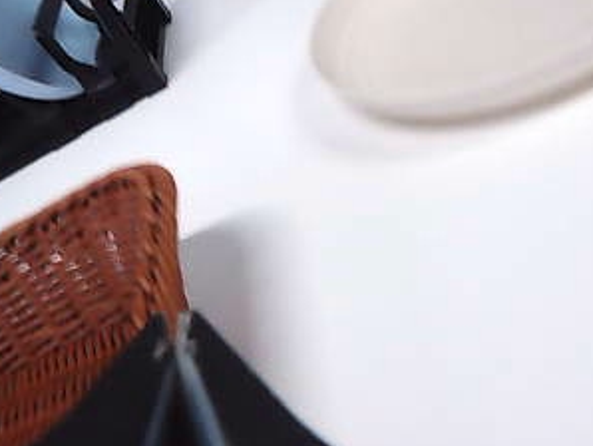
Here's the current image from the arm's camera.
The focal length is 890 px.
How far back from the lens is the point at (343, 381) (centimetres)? 32.4 cm
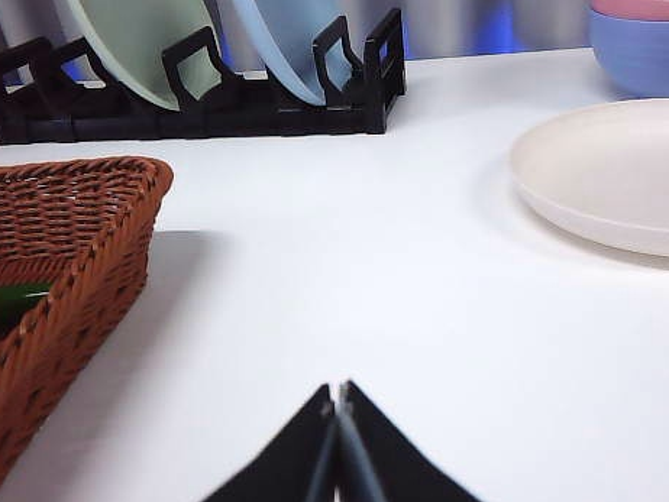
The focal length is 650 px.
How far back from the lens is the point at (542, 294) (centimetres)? 33.6 cm
